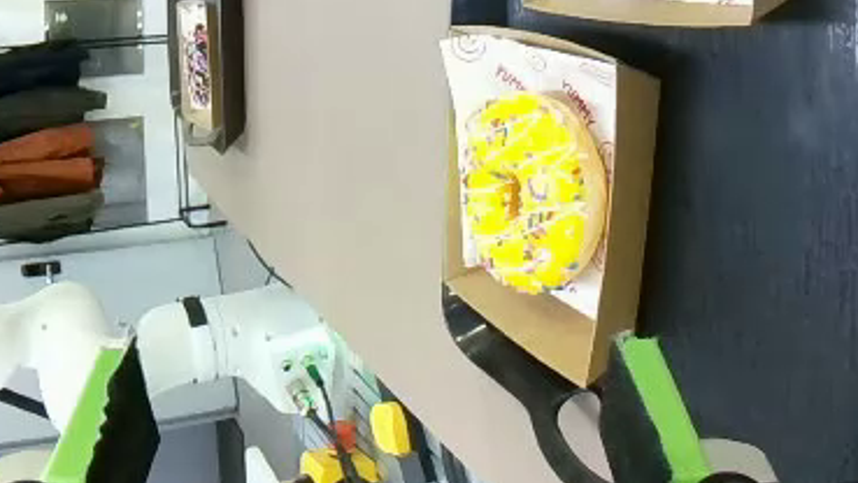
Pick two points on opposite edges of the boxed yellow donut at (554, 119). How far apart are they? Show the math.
Actual size: about 14.9 cm
Edges: (528, 352), (551, 37)
Size in the image = sqrt((551 - 528)^2 + (352 - 37)^2) = 316 px
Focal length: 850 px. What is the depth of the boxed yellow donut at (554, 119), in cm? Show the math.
Distance = focal length * actual size / size in the image = 850 * 14.9 / 316 = 40.1 cm
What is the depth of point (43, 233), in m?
4.021
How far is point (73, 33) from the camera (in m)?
4.084
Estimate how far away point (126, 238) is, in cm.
434.7
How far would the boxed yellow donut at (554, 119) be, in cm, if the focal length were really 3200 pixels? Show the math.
Distance = focal length * actual size / size in the image = 3200 * 14.9 / 316 = 150.9 cm
